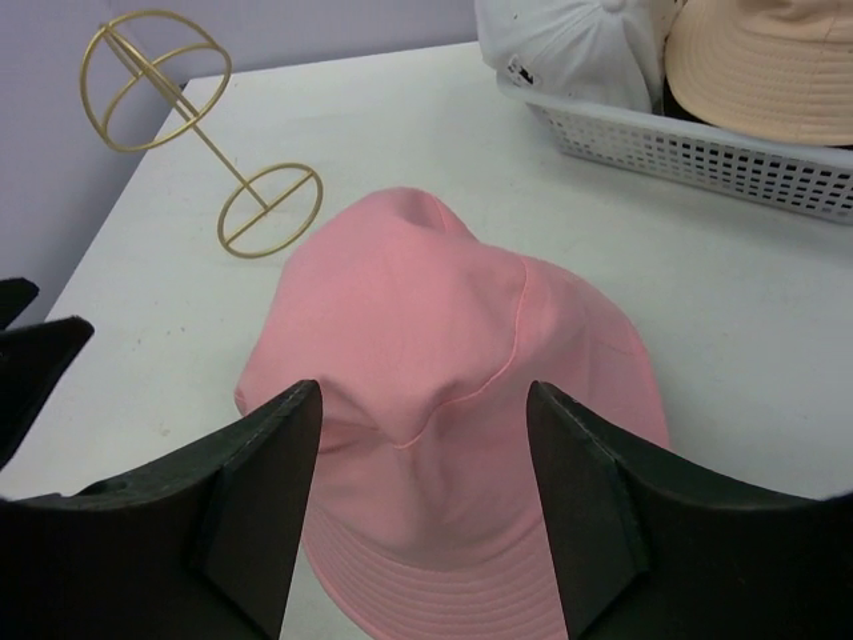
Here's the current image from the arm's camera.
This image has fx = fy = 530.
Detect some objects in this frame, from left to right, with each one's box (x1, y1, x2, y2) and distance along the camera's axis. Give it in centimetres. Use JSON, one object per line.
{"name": "pink bucket hat", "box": [236, 188, 668, 640], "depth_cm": 19.2}
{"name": "white baseball cap", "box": [474, 0, 685, 112], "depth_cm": 38.6}
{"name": "white plastic basket", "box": [497, 76, 853, 224], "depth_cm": 37.4}
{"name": "beige hat", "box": [665, 0, 853, 147], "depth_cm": 33.6}

